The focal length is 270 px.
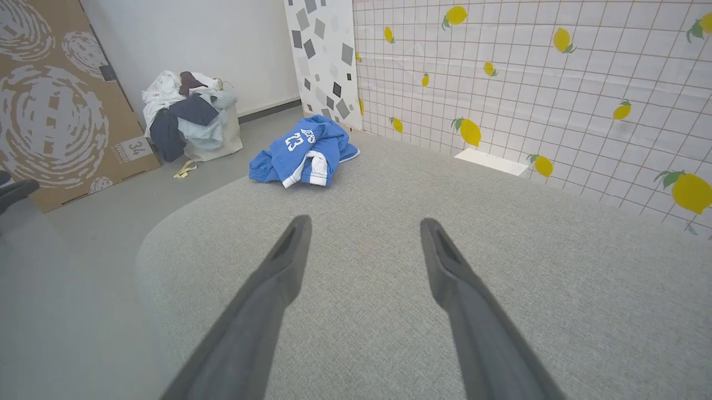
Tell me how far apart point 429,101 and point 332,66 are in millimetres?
575

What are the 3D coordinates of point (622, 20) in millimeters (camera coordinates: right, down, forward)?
(593, -401, 583)

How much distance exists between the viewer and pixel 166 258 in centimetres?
38.5

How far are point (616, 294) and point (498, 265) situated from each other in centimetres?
10.2

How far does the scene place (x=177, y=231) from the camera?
0.429m

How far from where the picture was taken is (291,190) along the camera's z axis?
0.458 m

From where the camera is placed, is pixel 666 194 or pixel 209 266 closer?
pixel 209 266

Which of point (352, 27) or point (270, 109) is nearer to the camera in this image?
point (352, 27)

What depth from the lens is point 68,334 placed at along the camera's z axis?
714 mm

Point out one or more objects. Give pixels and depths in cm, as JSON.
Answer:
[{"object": "lemon-print panel", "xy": [528, 83], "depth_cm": 77.9}]

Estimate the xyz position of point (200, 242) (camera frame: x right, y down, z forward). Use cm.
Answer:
(-22.5, 6.3, 39.2)

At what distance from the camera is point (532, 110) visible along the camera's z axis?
80.4cm

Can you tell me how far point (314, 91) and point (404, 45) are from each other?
68.7cm

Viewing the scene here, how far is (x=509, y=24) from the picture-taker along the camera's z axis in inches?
29.45

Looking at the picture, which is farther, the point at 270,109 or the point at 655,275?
the point at 270,109

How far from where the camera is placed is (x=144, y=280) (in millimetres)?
361

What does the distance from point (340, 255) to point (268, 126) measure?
170.1cm

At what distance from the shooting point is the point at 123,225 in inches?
43.31
